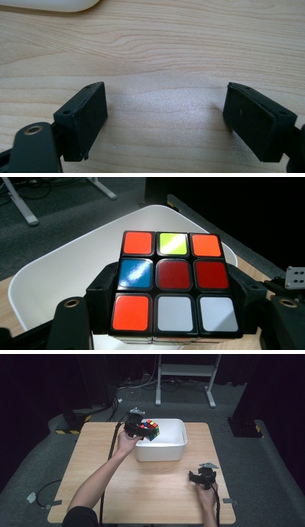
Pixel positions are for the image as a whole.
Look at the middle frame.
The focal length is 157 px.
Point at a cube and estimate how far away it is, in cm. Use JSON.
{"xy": [175, 282], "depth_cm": 8.0}
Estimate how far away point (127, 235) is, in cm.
9.7
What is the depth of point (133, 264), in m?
0.087
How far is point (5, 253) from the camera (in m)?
1.043
